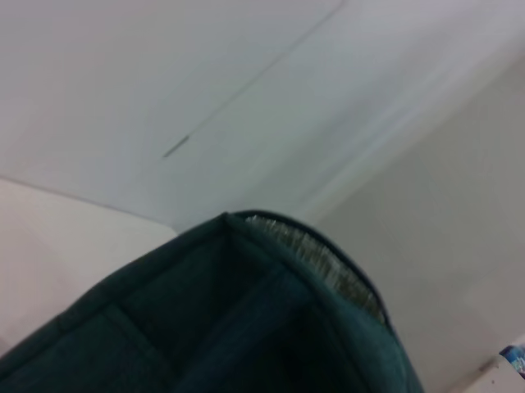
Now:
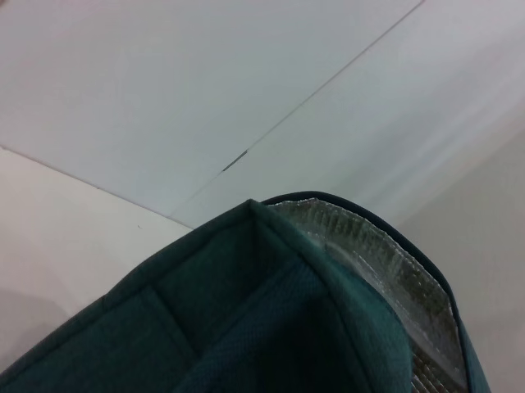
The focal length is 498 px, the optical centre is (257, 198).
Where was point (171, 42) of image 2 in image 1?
[92, 26]
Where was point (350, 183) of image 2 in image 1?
[301, 158]
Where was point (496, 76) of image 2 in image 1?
[447, 47]
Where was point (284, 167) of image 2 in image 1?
[231, 148]
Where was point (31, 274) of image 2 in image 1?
out of view
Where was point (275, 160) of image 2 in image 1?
[221, 142]
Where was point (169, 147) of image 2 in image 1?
[101, 136]
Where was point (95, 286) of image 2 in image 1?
[15, 303]
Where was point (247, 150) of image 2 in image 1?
[190, 133]
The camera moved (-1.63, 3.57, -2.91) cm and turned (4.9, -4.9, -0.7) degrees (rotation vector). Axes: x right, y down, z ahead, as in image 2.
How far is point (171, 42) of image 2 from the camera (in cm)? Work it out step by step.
In image 1: (92, 26)
Lens distortion: small
With the camera's turn undone = (92, 26) rotated by (-4.9, 4.9, 0.7) degrees = (143, 74)
Shift in y = 74 - 42 = 32 px
Pixels from centre = 74 - 198 = -124 px
Depth = (focal length × move down - pixels from centre × move ahead) / shift = (498 × 3.57 - (-124) × (-2.91)) / 32 = (1777.86 - 360.84) / 32 = 1417.02 / 32 = 44.3 cm
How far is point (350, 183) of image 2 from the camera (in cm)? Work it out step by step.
In image 1: (301, 158)
Lens distortion: small
With the camera's turn undone = (301, 158) rotated by (-4.9, 4.9, 0.7) degrees = (344, 201)
Shift in y = 201 - 183 = 18 px
Pixels from centre = 201 - 198 = 3 px
Depth = (focal length × move down - pixels from centre × move ahead) / shift = (498 × 3.57 - 3 × (-2.91)) / 18 = (1777.86 - (-8.73)) / 18 = 1786.59 / 18 = 99.3 cm
